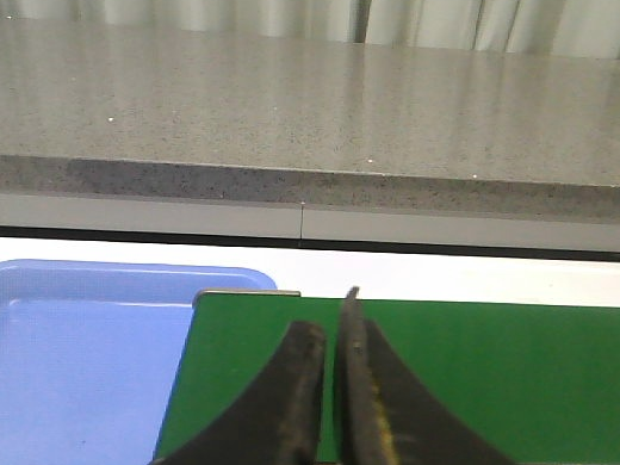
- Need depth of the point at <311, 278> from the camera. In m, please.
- 0.599 meters.
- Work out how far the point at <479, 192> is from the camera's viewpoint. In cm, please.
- 60.3 centimeters.
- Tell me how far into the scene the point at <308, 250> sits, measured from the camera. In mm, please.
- 647 millimeters.
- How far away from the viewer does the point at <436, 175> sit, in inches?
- 23.6 inches.
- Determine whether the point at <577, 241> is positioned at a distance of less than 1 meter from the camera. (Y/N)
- Y.
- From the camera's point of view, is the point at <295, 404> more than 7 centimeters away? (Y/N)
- Y.
